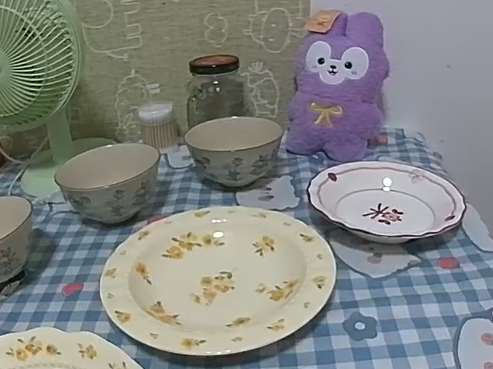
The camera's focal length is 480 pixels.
[request] If a bug swapped left and right in a detector, which object would it wrongly call the left one, the purple plush toy at pixel (344, 65) or the green fan at pixel (6, 43)? Return JSON.
[reply] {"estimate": "the purple plush toy"}
[request] If the purple plush toy at pixel (344, 65) started tipping sideways toward the green fan at pixel (6, 43), which side of the purple plush toy at pixel (344, 65), right or left as the camera sees it, would need a brace? Return JSON.
[reply] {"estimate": "left"}
[request] Would a gripper entering from the left border of the photo reach the pink-trimmed dish at pixel (383, 202) sooner than one entering from the right border? Return JSON.
[reply] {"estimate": "no"}
